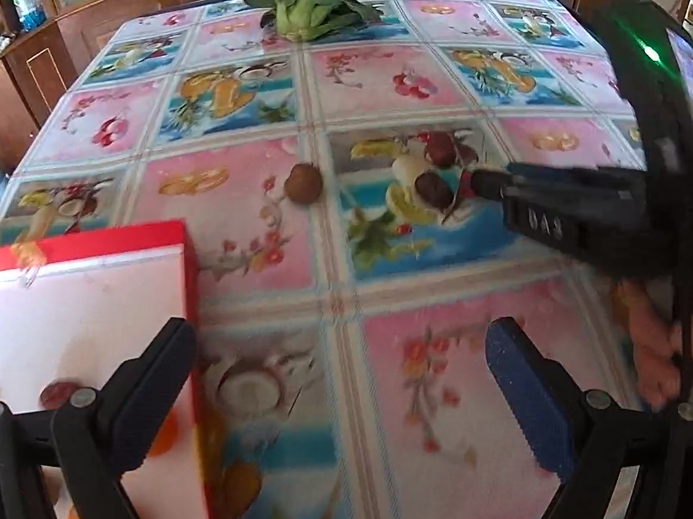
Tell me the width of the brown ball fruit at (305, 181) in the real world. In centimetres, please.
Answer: About 2.2 centimetres, judging by the image.
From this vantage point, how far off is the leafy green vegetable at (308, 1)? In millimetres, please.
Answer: 344 millimetres from the camera.
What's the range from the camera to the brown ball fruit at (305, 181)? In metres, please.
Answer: 0.216 metres, roughly.
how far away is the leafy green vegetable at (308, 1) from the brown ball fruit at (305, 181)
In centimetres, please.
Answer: That's roughly 24.9 centimetres.
